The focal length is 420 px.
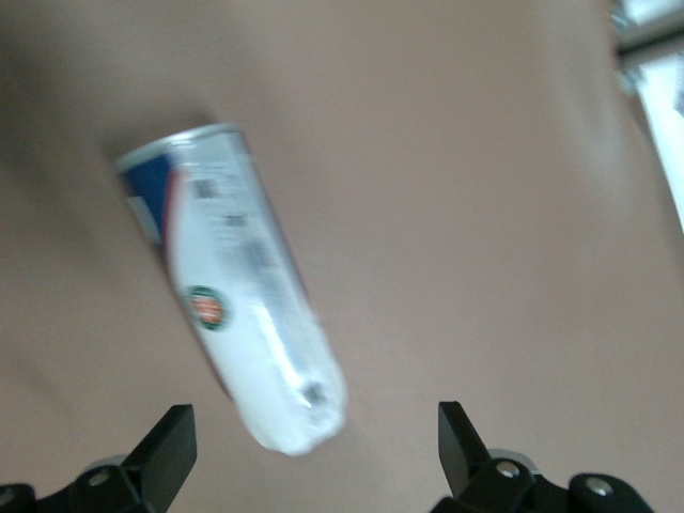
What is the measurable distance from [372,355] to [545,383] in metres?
0.20

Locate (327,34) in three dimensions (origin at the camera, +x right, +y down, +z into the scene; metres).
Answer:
(-0.013, -0.165, 0.303)

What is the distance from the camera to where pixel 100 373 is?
0.28m

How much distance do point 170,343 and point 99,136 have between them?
0.15 meters

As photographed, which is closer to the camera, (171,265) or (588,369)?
(171,265)

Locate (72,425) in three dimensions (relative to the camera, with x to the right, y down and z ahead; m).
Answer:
(-0.186, 0.115, 0.280)

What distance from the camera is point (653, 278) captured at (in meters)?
0.46

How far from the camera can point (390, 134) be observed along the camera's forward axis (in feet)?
1.08

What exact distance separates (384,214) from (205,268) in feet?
0.50

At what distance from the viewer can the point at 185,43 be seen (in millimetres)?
273

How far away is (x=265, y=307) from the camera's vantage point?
0.25 meters

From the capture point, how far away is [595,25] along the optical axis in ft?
1.26

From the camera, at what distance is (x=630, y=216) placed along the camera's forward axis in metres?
0.43

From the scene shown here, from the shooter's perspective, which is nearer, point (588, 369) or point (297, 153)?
point (297, 153)

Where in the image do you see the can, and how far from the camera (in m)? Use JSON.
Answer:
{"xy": [242, 288], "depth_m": 0.247}

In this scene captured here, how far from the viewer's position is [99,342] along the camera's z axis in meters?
0.28

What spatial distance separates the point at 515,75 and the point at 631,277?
0.841ft

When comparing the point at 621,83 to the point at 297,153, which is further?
the point at 621,83
